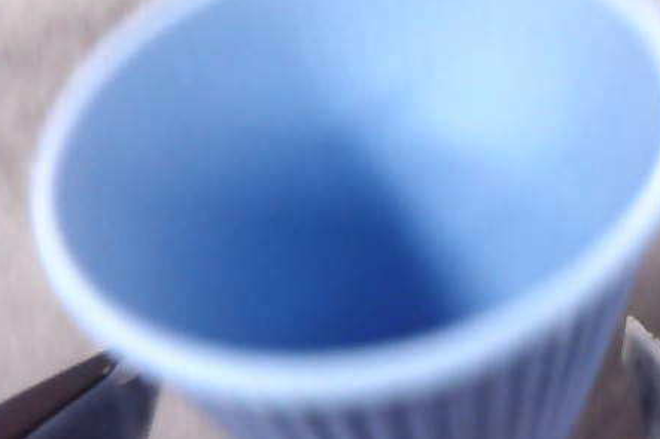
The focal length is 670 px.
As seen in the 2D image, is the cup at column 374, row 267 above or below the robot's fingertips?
above
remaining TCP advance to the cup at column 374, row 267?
approximately 1.0 inches
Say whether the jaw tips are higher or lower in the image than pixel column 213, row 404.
higher
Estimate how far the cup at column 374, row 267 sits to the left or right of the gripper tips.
left: 0.2 inches
